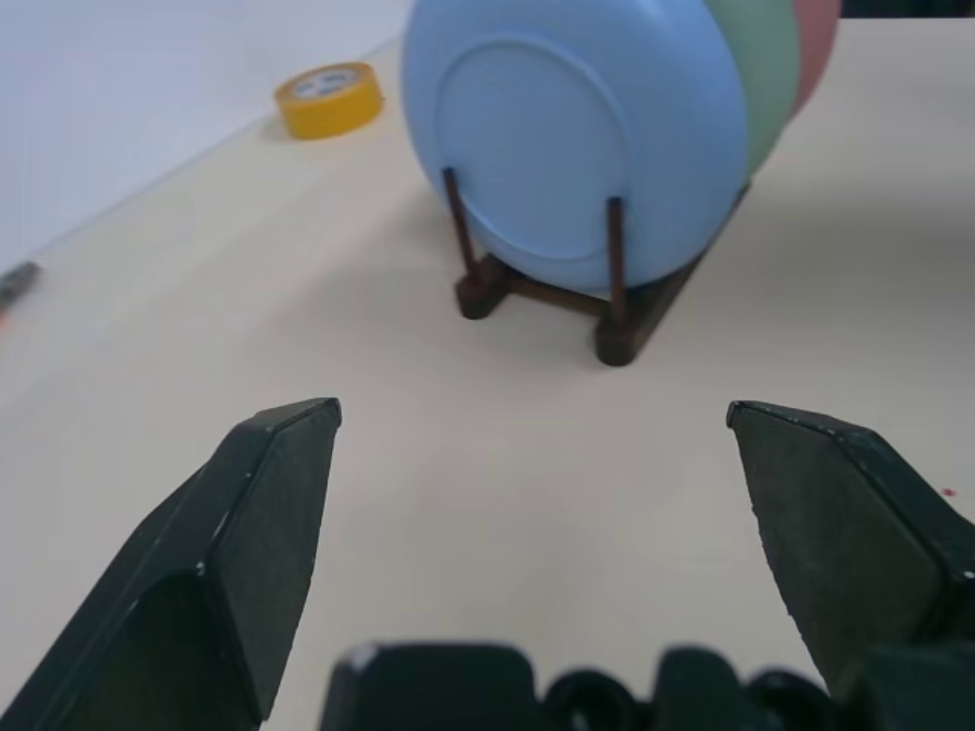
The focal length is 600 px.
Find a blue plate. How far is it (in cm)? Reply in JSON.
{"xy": [564, 105], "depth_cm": 23.8}
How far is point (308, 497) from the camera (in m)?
0.086
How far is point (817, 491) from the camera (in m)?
0.078
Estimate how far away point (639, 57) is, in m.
0.215
